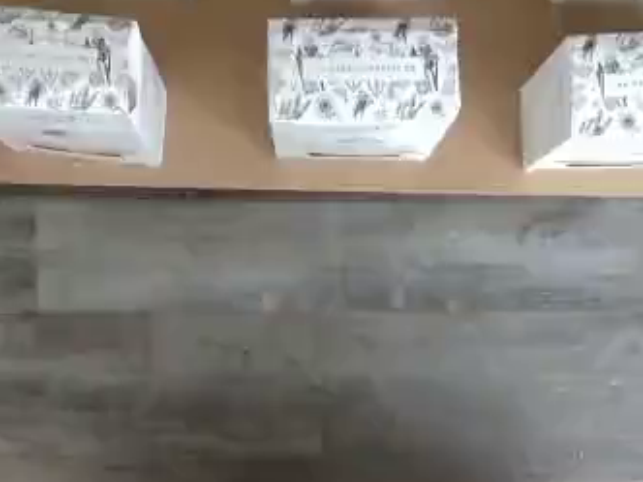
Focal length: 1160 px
**Question:** Camera distance of pixel x=254, y=351?
**Answer:** 0.995 m

**Question:** I need the depth offset of pixel x=198, y=192 relative to pixel x=305, y=142, please.
**Answer:** 0.132 m

**Question:** camera to pixel x=84, y=8 distance pls
**Answer:** 0.951 m

